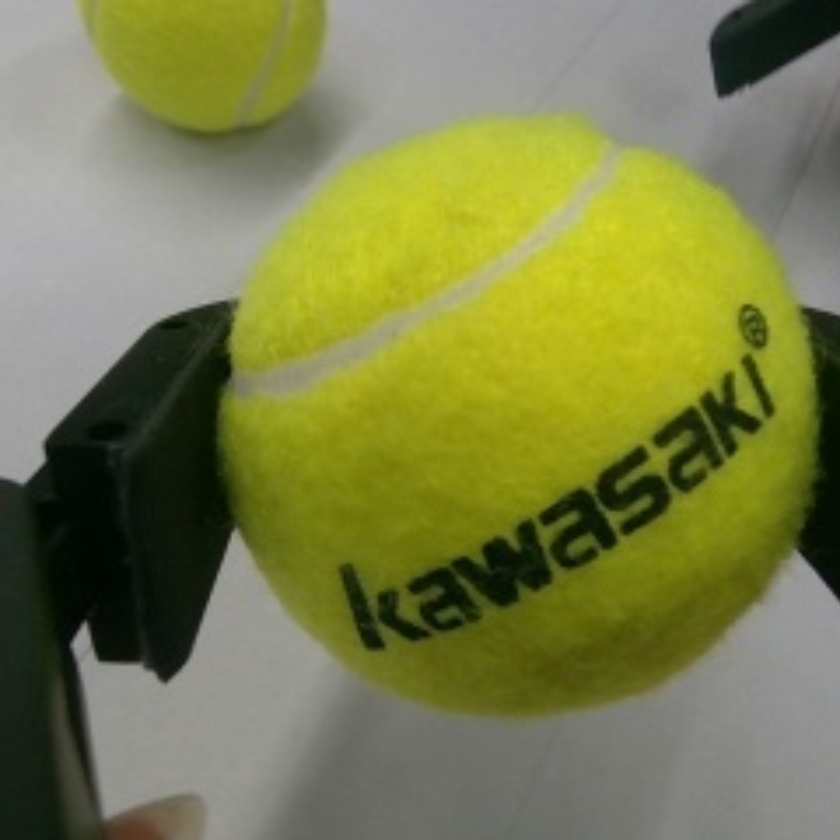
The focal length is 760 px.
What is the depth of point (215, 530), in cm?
8.7
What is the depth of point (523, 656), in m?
0.061
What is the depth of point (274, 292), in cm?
6.6
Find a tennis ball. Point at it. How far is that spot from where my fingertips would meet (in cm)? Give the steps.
Where the fingertips would meet: at (485, 387), depth ≈ 10.8 cm
Tennis ball: at (519, 400), depth ≈ 5.5 cm
Ahead = object depth - fingertip depth = 5.5 - 10.8 = -5.3 cm
Right of the fingertips ≈ 0.0 cm
Down from the fingertips ≈ 0.3 cm
Straight-line distance = √(ahead² + right² + down²) = √((-5.3)² + 0.0² + 0.3²) = 5.3 cm
